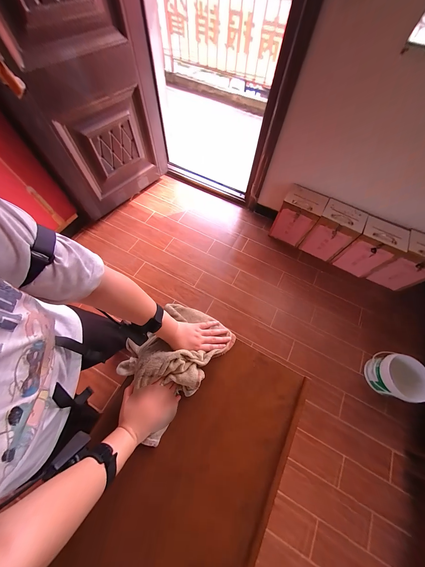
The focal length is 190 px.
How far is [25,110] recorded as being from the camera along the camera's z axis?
92.9 cm

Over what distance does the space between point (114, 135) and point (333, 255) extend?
1.696 meters

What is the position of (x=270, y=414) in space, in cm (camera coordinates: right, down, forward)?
(13.6, 30.8, 44.6)

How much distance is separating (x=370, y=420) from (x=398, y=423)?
16.8 centimetres

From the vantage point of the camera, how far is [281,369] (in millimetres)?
479

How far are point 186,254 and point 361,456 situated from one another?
5.223 ft

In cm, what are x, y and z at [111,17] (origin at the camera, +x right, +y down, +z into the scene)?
(-55.0, -145.0, 103.6)

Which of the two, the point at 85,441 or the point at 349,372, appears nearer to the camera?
the point at 85,441

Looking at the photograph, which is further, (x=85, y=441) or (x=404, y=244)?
(x=404, y=244)

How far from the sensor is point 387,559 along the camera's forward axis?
0.904 meters

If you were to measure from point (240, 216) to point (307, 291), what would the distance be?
83.1 cm

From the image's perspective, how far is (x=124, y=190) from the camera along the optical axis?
4.808 feet

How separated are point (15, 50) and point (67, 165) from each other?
45.4 cm

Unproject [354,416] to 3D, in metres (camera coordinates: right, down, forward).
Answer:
(0.811, 0.758, 1.082)

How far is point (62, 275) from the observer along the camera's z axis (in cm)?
25.5

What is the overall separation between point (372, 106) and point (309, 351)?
147.9 cm

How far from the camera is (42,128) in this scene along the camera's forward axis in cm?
99.5

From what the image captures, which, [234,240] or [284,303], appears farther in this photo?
[234,240]

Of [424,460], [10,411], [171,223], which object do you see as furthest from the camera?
[171,223]

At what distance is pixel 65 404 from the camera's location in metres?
0.410

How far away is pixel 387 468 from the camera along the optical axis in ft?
3.292

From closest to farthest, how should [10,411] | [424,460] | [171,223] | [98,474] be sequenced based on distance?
[10,411] → [98,474] → [424,460] → [171,223]

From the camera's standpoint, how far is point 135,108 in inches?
49.47
